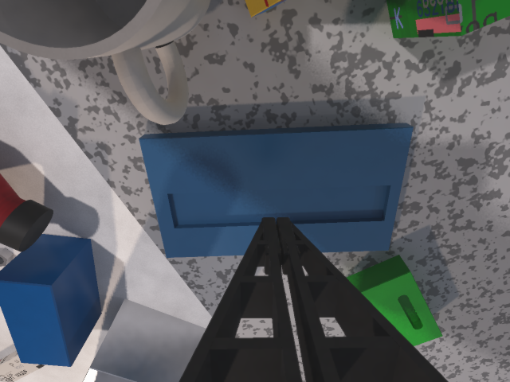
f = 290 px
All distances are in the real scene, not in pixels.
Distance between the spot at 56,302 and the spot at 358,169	8 inches
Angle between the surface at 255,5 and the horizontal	45 deg
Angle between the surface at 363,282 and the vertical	0 deg
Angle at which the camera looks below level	63 deg
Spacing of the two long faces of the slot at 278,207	1 inch
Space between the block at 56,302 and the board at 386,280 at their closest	8 inches
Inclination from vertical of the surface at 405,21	0 deg
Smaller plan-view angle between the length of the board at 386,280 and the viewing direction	32 deg
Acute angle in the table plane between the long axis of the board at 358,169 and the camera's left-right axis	3 deg
